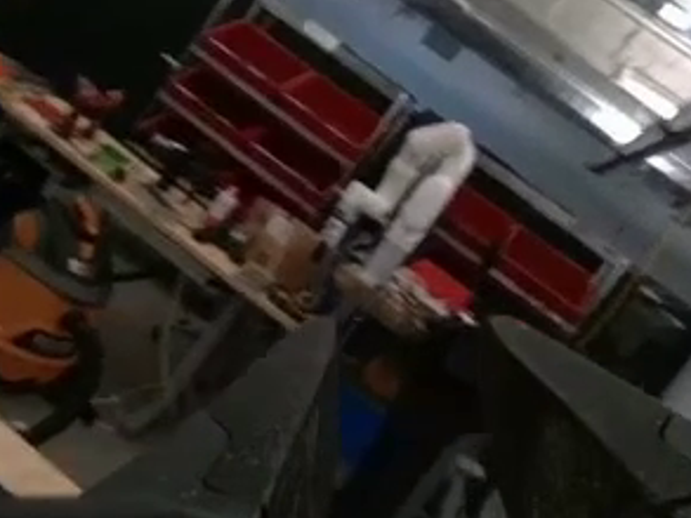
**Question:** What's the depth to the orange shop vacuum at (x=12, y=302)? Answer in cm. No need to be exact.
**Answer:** 251 centimeters

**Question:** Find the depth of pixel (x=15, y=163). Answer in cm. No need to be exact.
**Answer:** 292 centimeters

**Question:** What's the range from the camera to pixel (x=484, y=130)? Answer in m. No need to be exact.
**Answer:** 4.89 meters

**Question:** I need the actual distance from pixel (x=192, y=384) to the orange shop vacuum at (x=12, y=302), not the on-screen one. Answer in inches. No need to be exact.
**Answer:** 36 inches

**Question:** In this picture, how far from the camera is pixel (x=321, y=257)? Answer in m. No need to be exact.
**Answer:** 2.94 meters

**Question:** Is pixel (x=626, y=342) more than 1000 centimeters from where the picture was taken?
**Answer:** no

